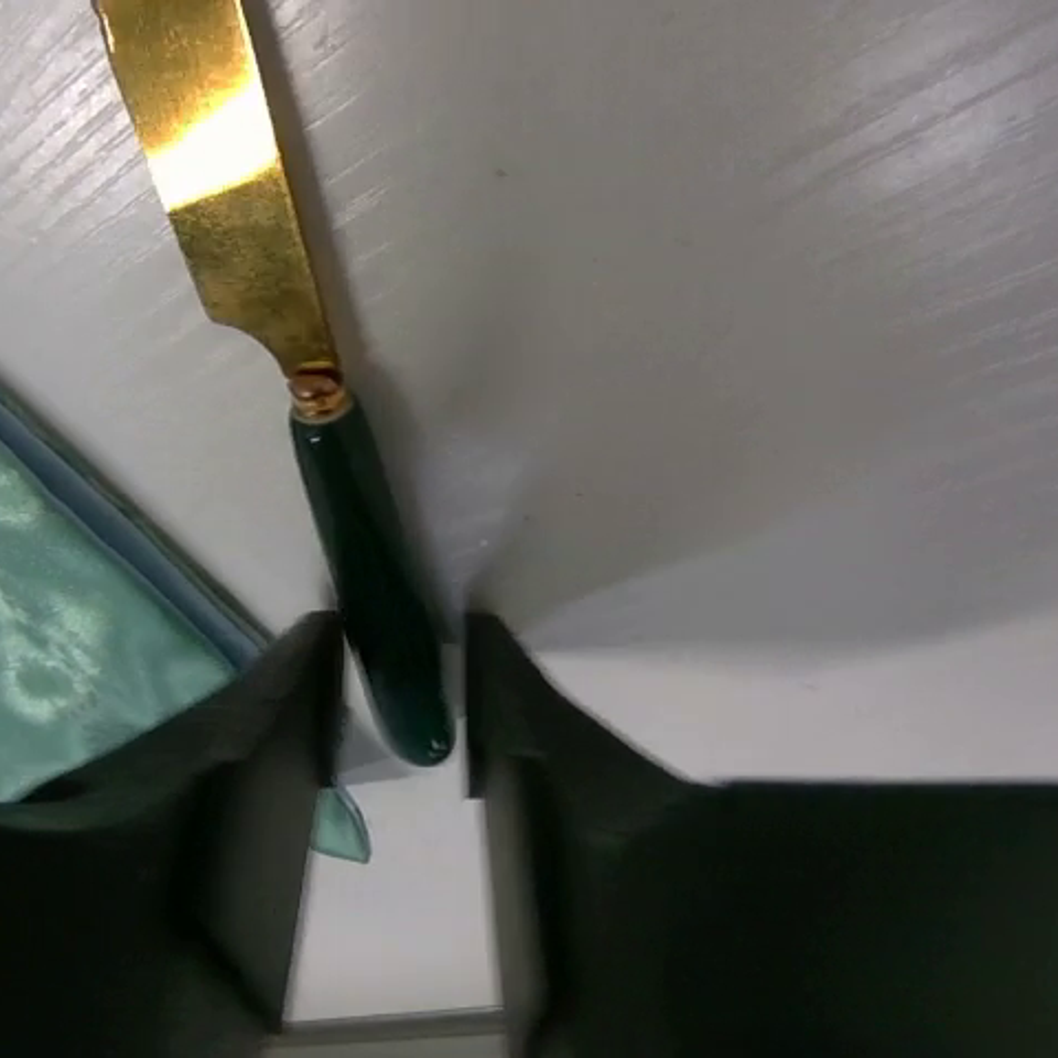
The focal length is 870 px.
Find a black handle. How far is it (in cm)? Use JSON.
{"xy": [389, 627], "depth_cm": 13.8}
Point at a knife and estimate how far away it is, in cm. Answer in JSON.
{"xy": [179, 54], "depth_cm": 8.8}
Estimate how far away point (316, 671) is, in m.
0.13
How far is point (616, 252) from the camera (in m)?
0.10
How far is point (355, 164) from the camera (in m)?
0.09
